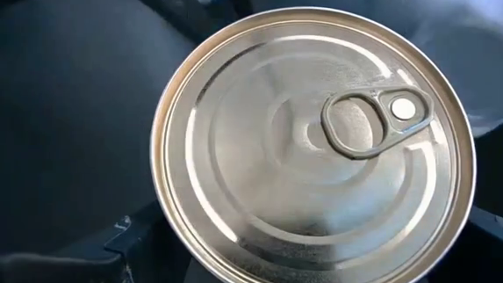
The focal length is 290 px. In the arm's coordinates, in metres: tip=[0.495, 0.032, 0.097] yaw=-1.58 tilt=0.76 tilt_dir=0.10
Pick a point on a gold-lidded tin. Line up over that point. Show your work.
Gold-lidded tin: pixel (313, 153)
Going straight down, the gripper lands at: (309, 197)
Error right in the picture ≈ 0.002 m
Error up in the picture ≈ 0.004 m
Picture right, in the arm's axes = (cos(yaw), sin(yaw)) = (cos(-1.58), sin(-1.58)) = (-0.009, -1.000)
Picture up, in the arm's axes = (-sin(yaw), cos(yaw)) = (1.000, -0.009)
Move = error right · picture right + error up · picture up = 0.002 · (-0.009, -1.000) + 0.004 · (1.000, -0.009) = (0.004, -0.002) m
Goal = tip + move = (0.495, 0.032) + (0.004, -0.002) = (0.499, 0.030) m
Length of the move = √(0.004² + (-0.002)²) = 0.004 m
Lined up already (within 0.02 m)? 0.004 < 0.02, so yes
